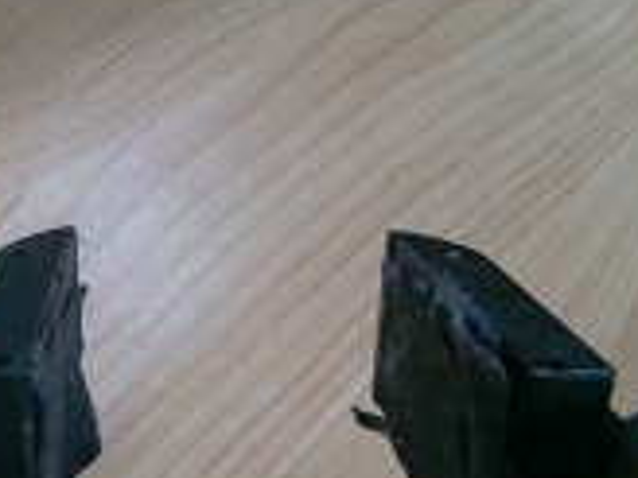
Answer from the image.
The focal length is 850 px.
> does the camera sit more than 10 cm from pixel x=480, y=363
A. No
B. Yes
A
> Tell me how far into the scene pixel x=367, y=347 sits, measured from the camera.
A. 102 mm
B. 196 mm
B
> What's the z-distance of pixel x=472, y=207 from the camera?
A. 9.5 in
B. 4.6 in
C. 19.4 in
A
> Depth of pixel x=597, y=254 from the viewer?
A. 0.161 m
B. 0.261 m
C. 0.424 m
B
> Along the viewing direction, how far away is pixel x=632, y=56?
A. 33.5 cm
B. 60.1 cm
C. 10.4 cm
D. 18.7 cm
A
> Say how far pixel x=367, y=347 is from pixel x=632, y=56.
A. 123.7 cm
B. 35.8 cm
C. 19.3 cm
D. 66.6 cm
C
